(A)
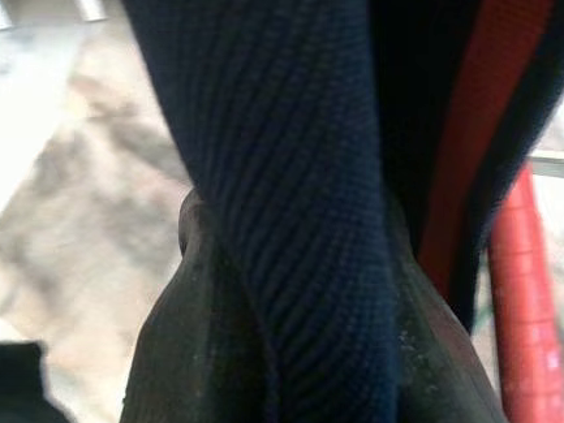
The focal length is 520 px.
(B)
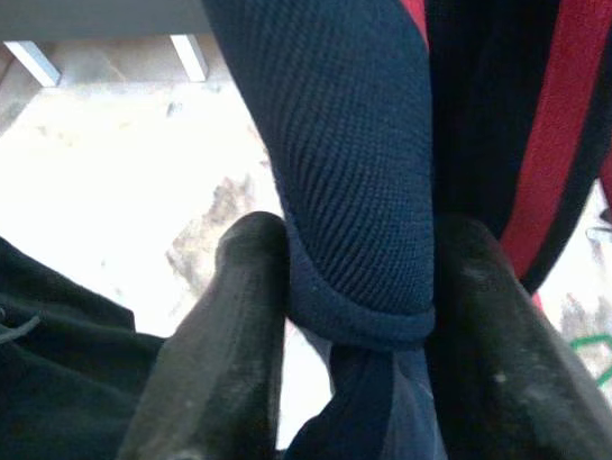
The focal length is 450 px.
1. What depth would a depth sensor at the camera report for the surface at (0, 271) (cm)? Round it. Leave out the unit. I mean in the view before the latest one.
78
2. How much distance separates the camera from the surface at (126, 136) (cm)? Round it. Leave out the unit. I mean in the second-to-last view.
86
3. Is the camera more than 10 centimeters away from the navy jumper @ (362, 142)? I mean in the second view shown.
No
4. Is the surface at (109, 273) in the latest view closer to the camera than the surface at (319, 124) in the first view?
No
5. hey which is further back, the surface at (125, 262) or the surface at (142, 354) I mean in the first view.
surface at (125, 262)
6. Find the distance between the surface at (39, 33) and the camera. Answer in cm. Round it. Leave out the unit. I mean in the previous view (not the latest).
94
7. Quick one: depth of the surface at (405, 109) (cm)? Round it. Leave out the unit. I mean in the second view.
6
